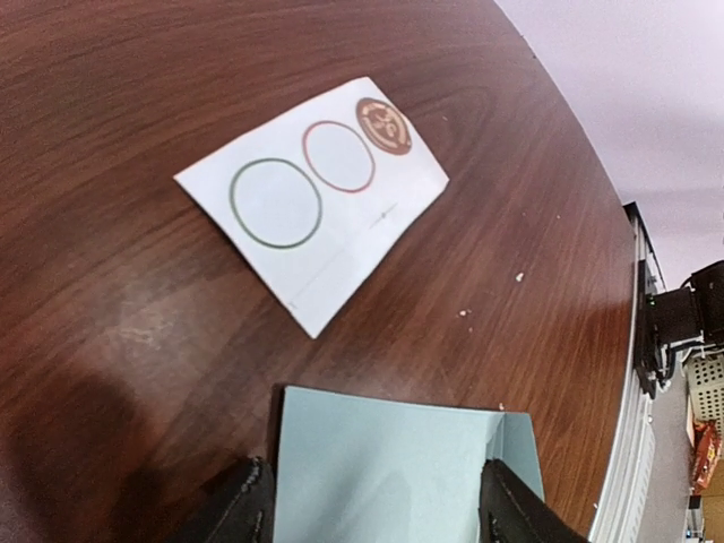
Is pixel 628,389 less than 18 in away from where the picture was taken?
yes
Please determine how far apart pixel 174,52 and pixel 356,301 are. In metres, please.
I get 0.115 m.
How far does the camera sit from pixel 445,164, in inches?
I'd say 7.5 in.
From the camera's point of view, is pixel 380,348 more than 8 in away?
no
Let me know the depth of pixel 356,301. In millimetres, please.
Depth: 132 mm.
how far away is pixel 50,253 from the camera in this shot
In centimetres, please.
I'd estimate 7.5 cm.
